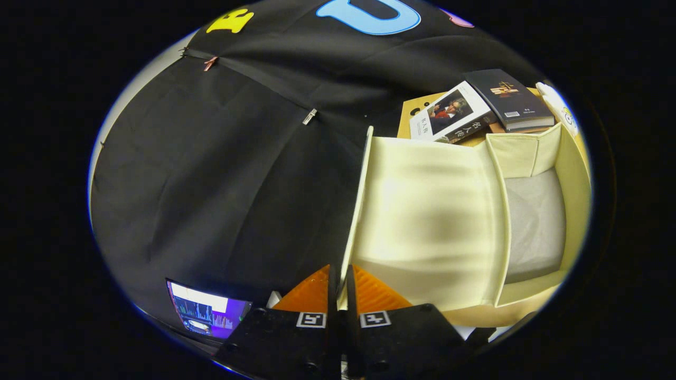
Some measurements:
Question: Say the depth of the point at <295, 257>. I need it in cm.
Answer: 71 centimetres

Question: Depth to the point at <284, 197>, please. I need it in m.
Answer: 0.69 metres

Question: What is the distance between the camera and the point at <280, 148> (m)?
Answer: 0.67 metres

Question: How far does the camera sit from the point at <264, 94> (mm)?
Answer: 600 millimetres

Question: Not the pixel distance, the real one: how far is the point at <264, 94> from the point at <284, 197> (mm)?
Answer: 560 millimetres

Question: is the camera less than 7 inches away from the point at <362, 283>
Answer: Yes

